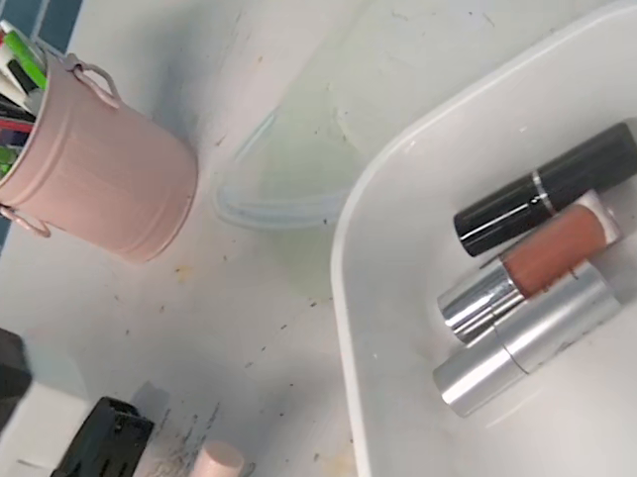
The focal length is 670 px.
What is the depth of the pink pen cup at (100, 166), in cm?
43.8
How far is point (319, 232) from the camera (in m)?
0.38
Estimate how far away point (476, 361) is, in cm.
27.7
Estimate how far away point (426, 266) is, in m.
0.32
